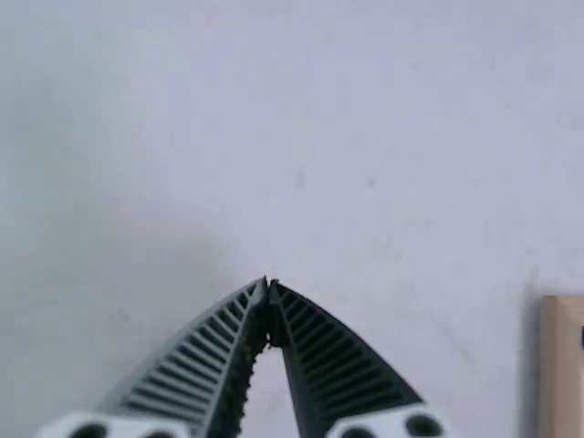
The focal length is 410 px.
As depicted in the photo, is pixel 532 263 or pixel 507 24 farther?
pixel 507 24

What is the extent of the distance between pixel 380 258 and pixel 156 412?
0.342ft

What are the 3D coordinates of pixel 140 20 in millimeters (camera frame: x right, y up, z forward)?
(-68, 89, 185)

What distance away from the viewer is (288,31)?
182 millimetres

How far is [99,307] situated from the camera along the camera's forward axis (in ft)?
0.525

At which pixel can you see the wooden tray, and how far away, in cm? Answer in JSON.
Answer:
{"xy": [563, 366], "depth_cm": 14.6}

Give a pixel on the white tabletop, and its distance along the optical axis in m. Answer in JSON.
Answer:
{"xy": [292, 137], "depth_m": 0.172}

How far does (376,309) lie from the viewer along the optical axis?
157mm

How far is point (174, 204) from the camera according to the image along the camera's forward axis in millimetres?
168

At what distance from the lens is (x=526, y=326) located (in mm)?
155

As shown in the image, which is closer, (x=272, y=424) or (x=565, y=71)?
(x=272, y=424)

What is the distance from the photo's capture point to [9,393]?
0.508 ft

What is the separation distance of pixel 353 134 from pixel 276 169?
0.036m

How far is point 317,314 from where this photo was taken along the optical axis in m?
0.109

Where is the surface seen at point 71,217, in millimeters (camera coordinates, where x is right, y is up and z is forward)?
(-89, 1, 168)

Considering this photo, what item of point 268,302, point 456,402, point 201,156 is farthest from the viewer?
point 201,156

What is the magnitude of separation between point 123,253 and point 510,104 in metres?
0.170

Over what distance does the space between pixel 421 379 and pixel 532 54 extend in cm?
14.3

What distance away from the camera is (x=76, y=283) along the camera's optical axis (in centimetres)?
16.2
